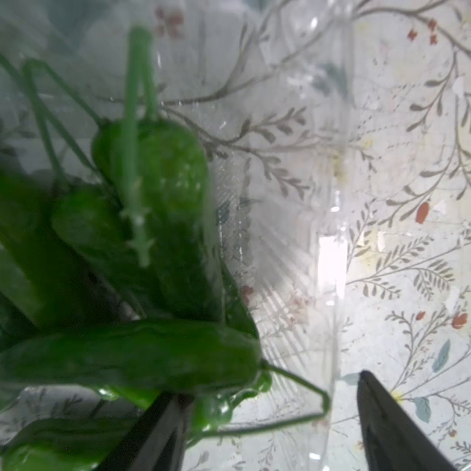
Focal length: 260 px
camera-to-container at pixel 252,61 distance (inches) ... 3.8
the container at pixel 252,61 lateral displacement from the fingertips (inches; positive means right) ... -0.3
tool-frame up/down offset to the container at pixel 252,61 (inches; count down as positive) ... -3.8
